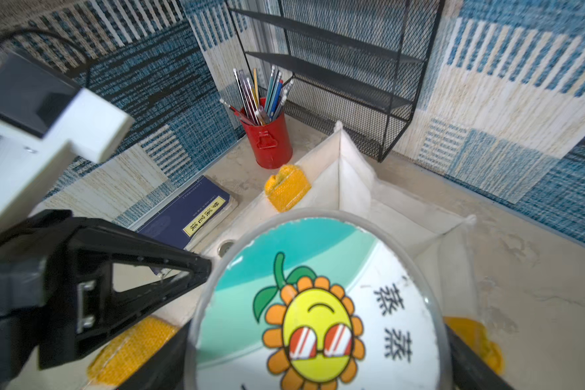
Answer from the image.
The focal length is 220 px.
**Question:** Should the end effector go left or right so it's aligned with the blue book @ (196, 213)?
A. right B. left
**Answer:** B.

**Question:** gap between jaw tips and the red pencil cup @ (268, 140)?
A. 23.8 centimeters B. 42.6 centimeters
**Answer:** B.

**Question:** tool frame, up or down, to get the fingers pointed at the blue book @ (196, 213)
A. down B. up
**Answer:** A.

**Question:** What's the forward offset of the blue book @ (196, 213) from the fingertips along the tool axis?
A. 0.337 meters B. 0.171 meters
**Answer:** A.

